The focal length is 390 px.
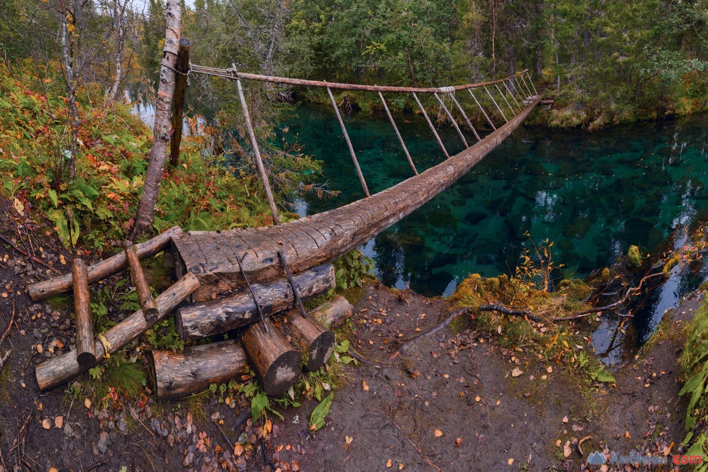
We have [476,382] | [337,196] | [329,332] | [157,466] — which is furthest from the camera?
[337,196]

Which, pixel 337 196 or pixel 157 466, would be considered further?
pixel 337 196

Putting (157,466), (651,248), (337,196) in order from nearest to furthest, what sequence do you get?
(157,466) → (651,248) → (337,196)

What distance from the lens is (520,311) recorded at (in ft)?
18.3

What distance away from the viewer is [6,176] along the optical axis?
3977 mm

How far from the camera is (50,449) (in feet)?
9.09

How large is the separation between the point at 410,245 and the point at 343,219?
434 centimetres

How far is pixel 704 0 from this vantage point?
51.2 ft

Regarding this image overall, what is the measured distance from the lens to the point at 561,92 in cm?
1844

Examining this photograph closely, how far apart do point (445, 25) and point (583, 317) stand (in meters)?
19.8

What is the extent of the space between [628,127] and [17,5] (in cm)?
2251

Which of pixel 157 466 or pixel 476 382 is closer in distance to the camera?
pixel 157 466

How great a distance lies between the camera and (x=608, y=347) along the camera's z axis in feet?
19.2

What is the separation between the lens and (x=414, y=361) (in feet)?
16.4

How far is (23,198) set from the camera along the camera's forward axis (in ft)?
12.9

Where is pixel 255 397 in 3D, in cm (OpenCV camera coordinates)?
(-94, 154, 375)

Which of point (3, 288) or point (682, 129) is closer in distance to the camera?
point (3, 288)

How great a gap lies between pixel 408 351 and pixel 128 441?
126 inches

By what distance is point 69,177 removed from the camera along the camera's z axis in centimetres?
429

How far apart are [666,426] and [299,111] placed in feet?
75.1

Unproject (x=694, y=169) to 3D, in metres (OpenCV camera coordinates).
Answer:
(11.56, -2.28, 13.36)

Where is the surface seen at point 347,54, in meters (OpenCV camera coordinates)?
(-0.41, -10.87, 23.56)

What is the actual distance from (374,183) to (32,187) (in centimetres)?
985
